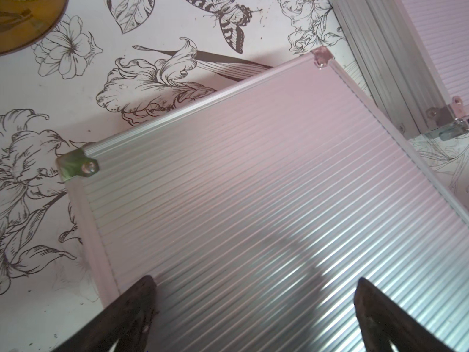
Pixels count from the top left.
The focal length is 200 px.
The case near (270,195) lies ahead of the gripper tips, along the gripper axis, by 0.043 m.
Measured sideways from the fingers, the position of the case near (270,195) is 0.009 m right.
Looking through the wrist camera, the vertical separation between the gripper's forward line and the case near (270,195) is 0.022 m up.
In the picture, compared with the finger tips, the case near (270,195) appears higher.
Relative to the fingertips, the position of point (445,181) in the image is higher.
